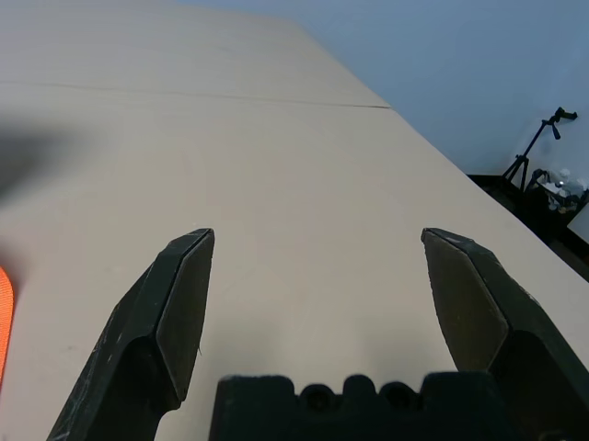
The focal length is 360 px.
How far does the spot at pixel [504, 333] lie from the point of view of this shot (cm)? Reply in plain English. The depth is 7.6 cm.
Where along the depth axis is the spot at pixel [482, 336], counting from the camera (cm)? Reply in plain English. I'd estimate 8.5 cm.
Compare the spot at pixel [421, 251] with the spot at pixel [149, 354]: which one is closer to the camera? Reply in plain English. The spot at pixel [149, 354] is nearer the lens.
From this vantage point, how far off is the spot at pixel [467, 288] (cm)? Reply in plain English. Maybe 9.4 cm.
